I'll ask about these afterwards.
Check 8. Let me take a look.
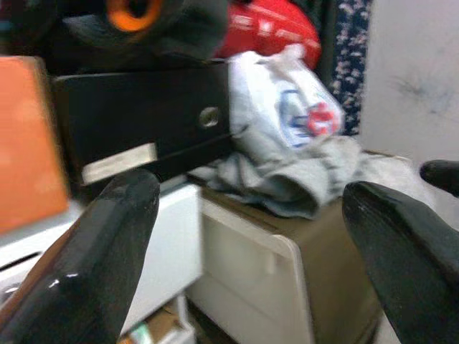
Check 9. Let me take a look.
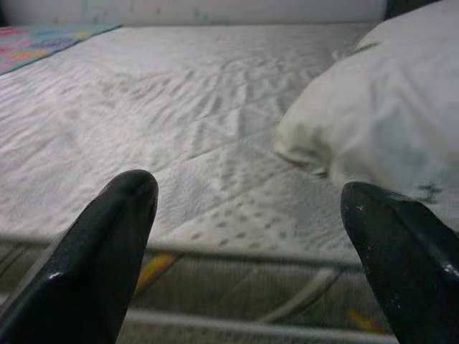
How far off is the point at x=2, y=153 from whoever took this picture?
41.9 centimeters
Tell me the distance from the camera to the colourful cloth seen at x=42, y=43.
106.5 centimeters
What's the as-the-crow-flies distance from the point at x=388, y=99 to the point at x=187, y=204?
22.4 centimeters
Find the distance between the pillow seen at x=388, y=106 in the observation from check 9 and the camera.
27.0 centimeters
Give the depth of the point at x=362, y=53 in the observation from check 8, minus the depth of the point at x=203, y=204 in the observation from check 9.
89.5 centimeters
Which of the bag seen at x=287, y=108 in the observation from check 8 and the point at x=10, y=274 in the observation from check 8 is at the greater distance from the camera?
The bag seen at x=287, y=108 in the observation from check 8
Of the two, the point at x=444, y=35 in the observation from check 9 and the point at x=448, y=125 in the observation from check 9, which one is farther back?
The point at x=444, y=35 in the observation from check 9
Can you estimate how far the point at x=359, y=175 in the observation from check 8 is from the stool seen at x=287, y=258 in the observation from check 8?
18.0 centimeters
